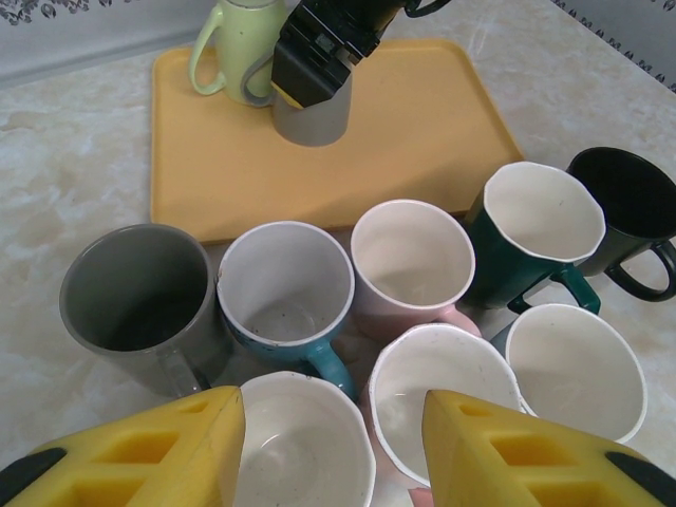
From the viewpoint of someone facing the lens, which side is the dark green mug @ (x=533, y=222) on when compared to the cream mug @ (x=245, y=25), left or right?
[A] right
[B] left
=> B
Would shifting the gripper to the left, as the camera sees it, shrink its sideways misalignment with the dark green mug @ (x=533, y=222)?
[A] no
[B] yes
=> A
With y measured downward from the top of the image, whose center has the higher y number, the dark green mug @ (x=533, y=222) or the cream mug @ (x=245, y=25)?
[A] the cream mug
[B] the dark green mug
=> B
